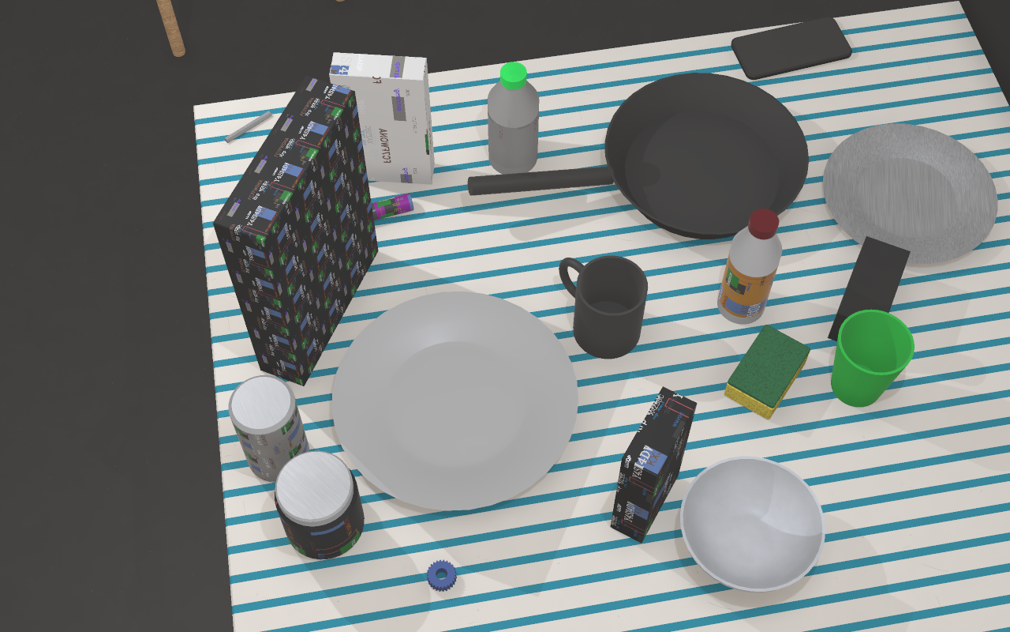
Operator: Which one is closer up, the pan near [690, 156] or point [777, 570]?
Robot: Point [777, 570]
Operator: The box near [301, 230] is how far from the cup near [871, 351]?
Robot: 0.63 metres
Operator: Nearer to camera: the phone near [791, 48], or the box near [301, 230]?
Robot: The box
Operator: Straight-line distance, the phone near [791, 48] to the pan near [690, 156]?
Robot: 0.22 metres
Operator: Please report the distance between the lens and the cup near [871, 351].
Robot: 1.47 metres
